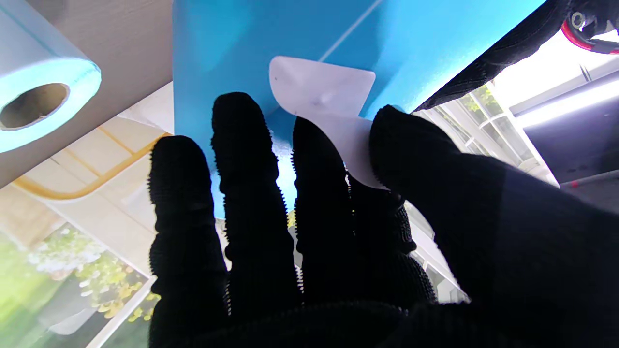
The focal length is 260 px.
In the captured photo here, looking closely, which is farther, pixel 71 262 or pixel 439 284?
pixel 439 284

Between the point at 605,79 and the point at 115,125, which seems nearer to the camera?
the point at 115,125

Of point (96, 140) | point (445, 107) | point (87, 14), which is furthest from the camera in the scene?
point (445, 107)

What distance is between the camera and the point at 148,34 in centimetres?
30.3

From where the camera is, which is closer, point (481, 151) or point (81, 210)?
point (81, 210)

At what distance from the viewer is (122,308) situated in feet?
1.112

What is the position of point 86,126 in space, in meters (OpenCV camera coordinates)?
(-0.315, -0.062, 0.359)

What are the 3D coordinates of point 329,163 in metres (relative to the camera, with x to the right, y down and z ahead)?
(0.005, -0.003, 0.102)

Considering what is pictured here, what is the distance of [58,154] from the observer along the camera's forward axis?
0.353 metres

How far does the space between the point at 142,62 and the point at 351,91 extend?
0.351 m

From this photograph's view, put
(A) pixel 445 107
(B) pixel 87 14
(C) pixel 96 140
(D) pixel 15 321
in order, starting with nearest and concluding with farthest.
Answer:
(B) pixel 87 14 → (D) pixel 15 321 → (C) pixel 96 140 → (A) pixel 445 107

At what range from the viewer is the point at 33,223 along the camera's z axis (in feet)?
1.053

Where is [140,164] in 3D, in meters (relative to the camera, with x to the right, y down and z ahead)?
(-0.264, -0.011, 0.394)

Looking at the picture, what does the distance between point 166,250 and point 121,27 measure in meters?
0.282

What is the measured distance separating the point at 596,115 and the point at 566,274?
3.196m

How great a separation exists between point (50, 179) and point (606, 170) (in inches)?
136.05

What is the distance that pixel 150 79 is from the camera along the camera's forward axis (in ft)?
1.301

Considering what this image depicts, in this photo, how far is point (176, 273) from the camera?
88 millimetres

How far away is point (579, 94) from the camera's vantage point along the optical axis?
86.96 inches

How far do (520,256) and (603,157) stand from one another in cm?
331.1

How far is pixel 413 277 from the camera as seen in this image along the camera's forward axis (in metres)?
0.098

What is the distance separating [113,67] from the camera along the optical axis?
0.997 feet

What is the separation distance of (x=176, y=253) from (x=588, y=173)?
3389mm
